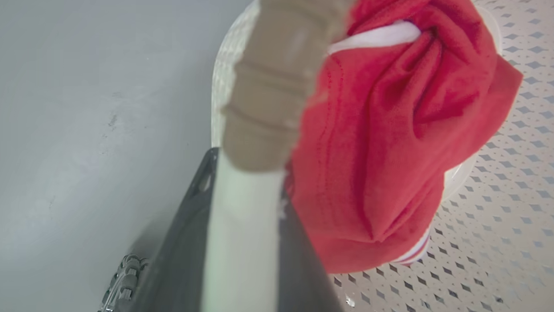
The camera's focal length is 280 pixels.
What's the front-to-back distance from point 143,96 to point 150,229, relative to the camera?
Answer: 0.063 metres
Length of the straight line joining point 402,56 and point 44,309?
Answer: 0.634 metres
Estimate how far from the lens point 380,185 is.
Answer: 0.150 metres
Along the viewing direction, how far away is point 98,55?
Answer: 0.371 metres
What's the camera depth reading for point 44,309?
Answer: 0.444 metres
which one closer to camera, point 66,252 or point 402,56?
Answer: Point 402,56
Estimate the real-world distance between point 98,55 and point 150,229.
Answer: 0.292 metres
